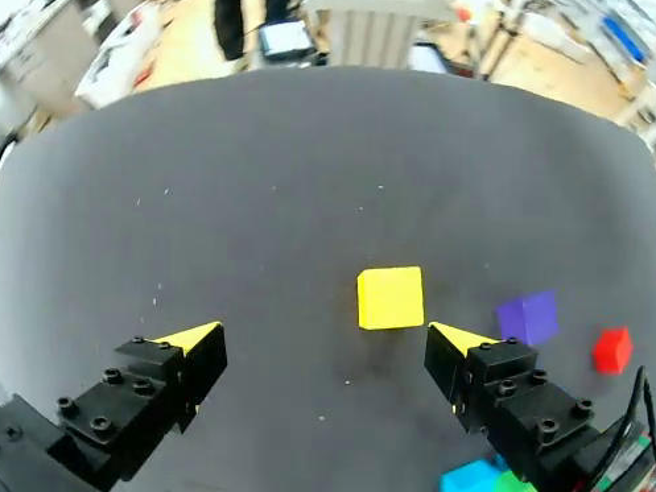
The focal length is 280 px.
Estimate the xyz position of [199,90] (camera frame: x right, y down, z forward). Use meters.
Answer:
(-0.116, -0.137, 0.202)

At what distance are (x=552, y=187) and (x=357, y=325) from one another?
0.702 ft

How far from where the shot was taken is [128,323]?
15.4 cm

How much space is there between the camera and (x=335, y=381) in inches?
5.99

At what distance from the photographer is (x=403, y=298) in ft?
0.445

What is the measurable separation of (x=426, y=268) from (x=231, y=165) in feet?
0.493

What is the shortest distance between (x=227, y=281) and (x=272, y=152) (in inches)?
3.71

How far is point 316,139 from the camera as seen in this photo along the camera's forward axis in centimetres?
19.1

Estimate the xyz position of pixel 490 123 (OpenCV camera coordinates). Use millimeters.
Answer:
(147, -110, 204)

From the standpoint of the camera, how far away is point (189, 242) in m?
0.170

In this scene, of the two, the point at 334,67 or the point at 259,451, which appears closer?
the point at 259,451

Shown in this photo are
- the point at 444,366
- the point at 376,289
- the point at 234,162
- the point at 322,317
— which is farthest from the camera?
the point at 234,162

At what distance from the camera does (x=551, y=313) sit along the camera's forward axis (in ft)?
0.436

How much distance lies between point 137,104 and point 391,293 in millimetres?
275

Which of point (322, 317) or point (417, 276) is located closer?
point (417, 276)

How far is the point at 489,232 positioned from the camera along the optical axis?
6.98 inches

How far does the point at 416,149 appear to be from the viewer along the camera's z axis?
0.192 m

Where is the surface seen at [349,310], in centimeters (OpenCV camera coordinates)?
(1.2, 3.9, 16.3)

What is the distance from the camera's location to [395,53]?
467 millimetres

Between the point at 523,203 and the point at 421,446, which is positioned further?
the point at 523,203

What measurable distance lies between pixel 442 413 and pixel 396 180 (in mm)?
163

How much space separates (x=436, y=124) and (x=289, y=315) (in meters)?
0.182

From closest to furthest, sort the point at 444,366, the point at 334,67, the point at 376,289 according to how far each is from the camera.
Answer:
the point at 444,366 < the point at 376,289 < the point at 334,67
